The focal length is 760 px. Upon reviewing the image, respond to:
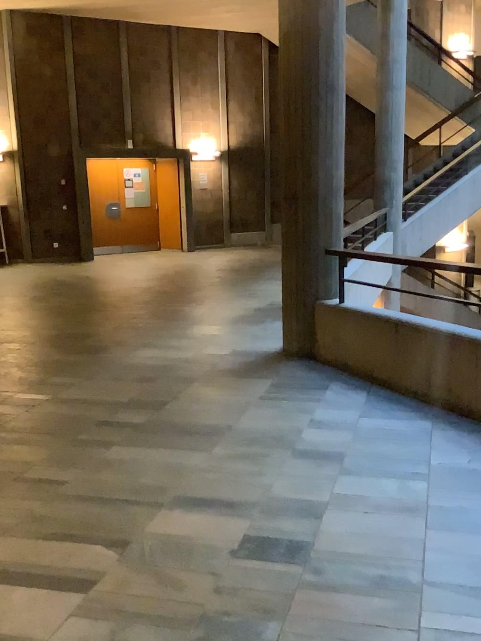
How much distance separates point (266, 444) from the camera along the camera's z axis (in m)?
4.39

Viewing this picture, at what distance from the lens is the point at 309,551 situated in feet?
10.1

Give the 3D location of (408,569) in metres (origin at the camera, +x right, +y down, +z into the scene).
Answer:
(0.65, 0.96, 2.91)

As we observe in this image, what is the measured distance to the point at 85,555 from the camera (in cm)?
310

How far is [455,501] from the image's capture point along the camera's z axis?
138 inches

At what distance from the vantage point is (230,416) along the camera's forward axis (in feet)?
16.1

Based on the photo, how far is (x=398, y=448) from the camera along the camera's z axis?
4.25 meters

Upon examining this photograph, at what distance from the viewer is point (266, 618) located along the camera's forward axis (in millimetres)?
2608

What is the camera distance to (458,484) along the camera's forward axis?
3722 mm

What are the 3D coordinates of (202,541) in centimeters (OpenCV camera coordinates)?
(-16, 95, 322)

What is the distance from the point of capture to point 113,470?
404 cm
